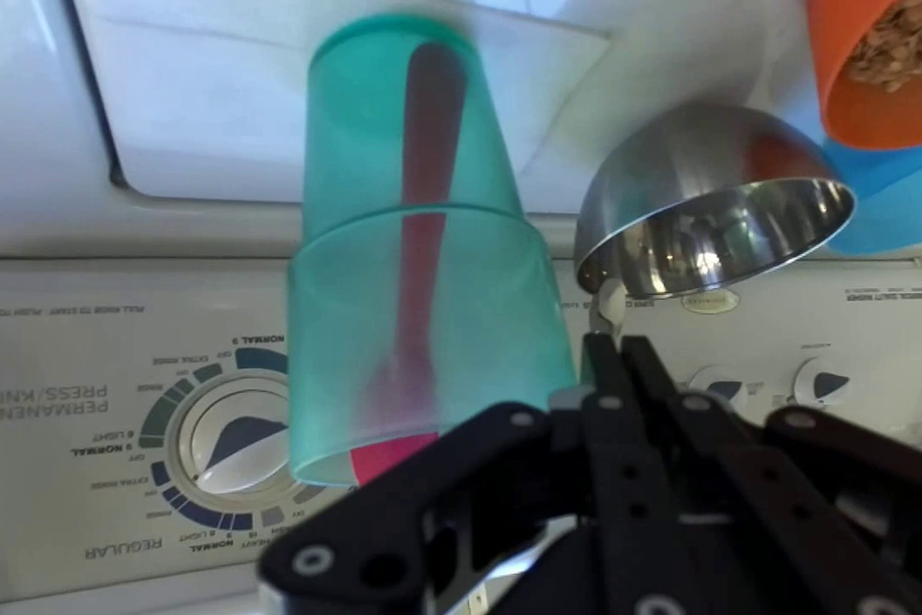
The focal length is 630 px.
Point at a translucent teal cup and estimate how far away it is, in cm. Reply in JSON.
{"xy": [428, 334], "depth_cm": 15.9}
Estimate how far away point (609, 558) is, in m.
0.076
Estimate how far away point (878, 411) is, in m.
0.489
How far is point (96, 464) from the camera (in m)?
0.284
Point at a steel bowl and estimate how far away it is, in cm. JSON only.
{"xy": [697, 180], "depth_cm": 23.3}
